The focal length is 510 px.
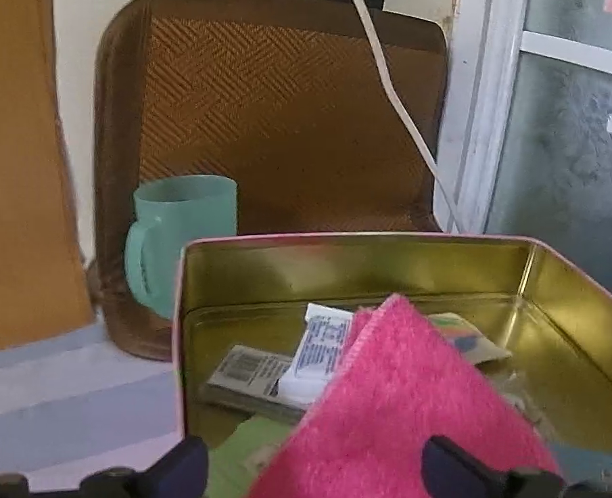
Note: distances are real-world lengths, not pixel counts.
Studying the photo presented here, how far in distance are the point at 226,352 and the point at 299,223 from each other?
174 millimetres

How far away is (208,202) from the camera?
35.2cm

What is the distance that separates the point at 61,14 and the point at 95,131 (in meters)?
0.098

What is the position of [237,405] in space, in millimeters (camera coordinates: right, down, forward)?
(-40, 90, 281)

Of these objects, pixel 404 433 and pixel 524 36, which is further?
pixel 524 36

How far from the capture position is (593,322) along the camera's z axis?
0.332 metres

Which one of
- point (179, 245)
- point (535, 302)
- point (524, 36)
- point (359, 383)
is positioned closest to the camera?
point (359, 383)

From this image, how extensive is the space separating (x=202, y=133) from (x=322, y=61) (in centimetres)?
12.2

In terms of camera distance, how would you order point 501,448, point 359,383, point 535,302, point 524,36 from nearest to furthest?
point 501,448 → point 359,383 → point 535,302 → point 524,36

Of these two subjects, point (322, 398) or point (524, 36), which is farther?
point (524, 36)

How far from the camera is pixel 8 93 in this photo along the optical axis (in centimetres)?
31.6

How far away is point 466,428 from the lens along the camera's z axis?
20.8 cm

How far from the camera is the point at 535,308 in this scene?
1.309 feet

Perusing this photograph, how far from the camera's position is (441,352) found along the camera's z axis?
0.245 m

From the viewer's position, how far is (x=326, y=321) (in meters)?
0.345

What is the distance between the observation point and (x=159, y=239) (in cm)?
34.5

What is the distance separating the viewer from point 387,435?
0.215 meters

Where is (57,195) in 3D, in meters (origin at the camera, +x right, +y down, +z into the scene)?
(-0.196, -0.048, 0.367)

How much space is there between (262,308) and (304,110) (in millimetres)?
177

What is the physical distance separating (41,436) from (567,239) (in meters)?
0.478

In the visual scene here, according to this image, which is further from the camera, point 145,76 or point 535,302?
point 535,302

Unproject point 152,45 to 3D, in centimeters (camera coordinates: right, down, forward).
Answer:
(-11.3, -15.4, 34.3)

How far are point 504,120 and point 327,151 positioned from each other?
0.192m
